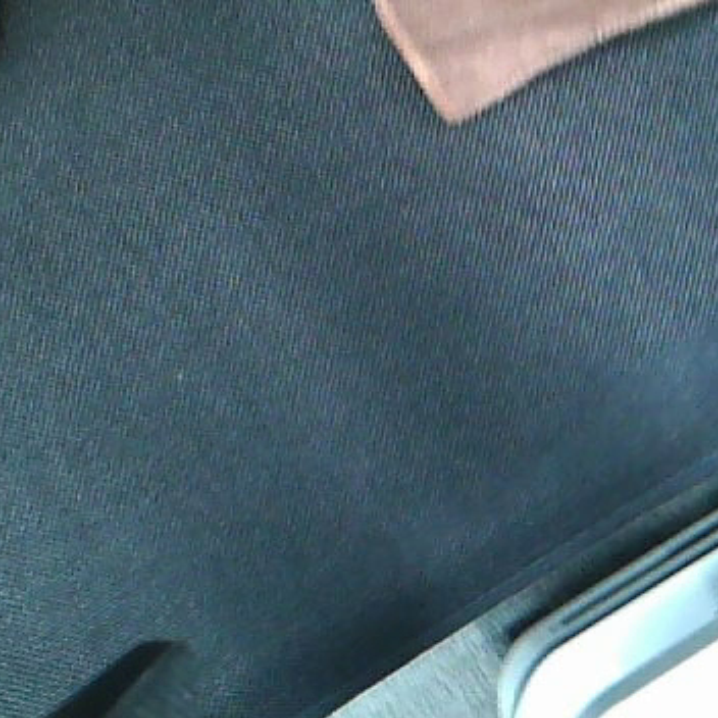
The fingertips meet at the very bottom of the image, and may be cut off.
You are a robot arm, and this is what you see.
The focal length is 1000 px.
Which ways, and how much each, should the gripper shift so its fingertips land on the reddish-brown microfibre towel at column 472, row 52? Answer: Right by 0.7 centimeters, up by 7.5 centimeters, forward by 24.1 centimeters
